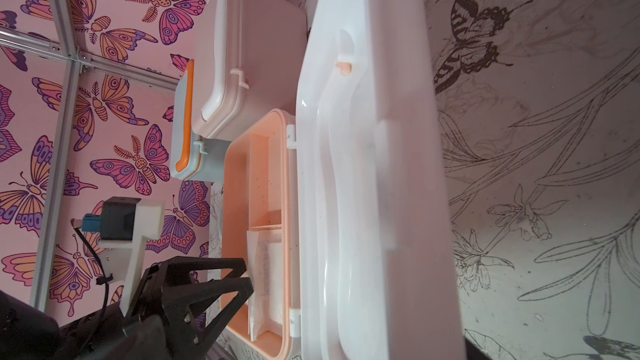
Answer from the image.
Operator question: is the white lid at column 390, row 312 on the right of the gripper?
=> yep
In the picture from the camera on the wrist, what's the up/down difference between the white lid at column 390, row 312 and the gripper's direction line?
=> up 3.8 centimetres
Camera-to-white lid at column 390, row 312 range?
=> 5.7 centimetres
